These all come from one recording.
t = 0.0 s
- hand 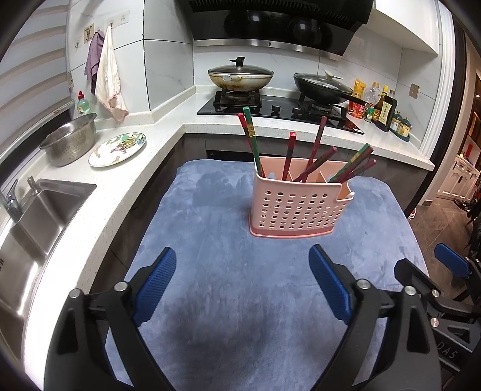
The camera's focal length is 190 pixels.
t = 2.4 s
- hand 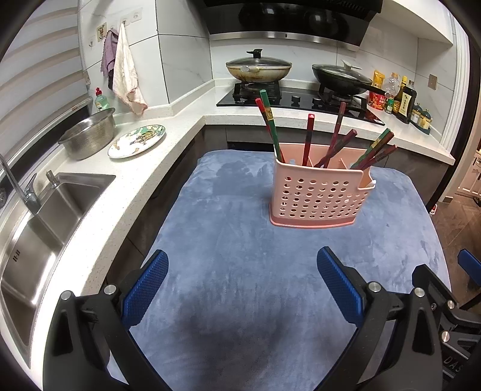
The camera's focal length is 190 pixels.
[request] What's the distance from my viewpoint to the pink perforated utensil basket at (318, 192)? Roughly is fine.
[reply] The camera is 11 inches from the pink perforated utensil basket at (318, 192).
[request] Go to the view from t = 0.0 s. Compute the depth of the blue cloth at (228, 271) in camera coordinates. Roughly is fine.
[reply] 12 inches or so.
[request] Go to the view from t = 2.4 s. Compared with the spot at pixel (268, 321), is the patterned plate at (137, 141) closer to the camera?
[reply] No.
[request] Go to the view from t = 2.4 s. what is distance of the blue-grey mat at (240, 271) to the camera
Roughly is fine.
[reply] Around 11 inches.
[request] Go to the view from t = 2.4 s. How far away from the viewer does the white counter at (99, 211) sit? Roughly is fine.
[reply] Depth: 12 inches.
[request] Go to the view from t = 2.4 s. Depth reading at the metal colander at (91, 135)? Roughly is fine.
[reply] Close to 18 inches.
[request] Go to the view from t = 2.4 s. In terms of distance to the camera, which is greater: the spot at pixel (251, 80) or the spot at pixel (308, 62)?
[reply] The spot at pixel (308, 62).
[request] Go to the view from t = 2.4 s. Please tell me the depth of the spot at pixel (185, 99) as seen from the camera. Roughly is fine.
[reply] Its depth is about 28 inches.
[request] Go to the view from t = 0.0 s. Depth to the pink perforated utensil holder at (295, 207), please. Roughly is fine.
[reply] The camera is 12 inches from the pink perforated utensil holder at (295, 207).
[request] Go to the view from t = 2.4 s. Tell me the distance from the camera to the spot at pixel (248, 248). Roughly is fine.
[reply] 13 inches from the camera.
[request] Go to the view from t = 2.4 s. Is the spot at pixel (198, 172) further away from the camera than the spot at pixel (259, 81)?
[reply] No.
